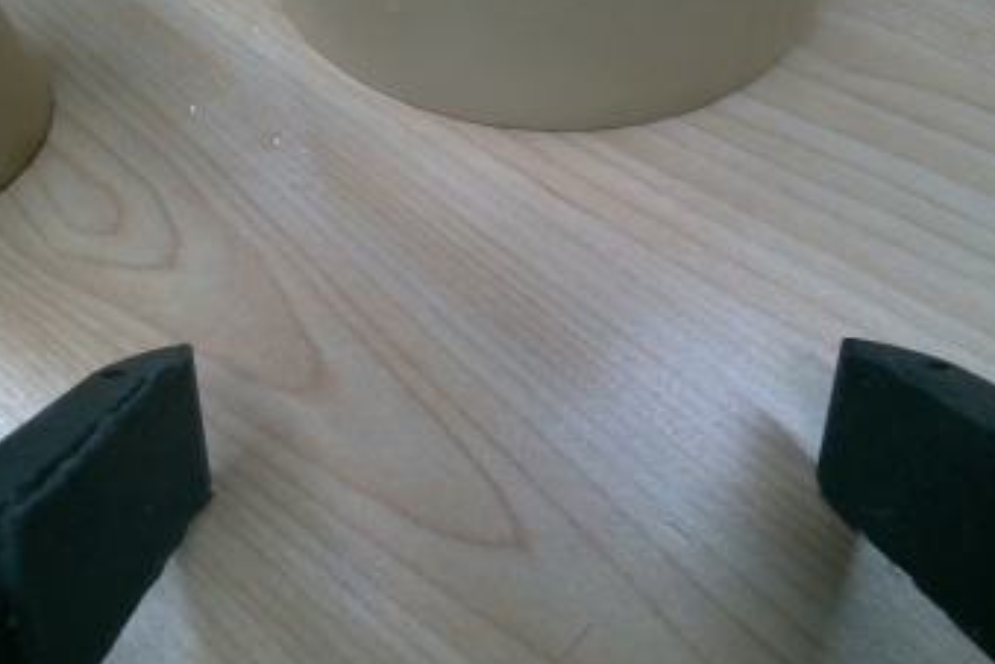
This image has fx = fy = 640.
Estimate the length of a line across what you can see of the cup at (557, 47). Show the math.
Physical span ≈ 9.6 cm
Endpoints: (318, 47), (788, 47)
Span in the image = 788 − 318 = 470 px
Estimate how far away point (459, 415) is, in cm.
10.1
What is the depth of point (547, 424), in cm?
10.0
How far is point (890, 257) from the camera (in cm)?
11.4
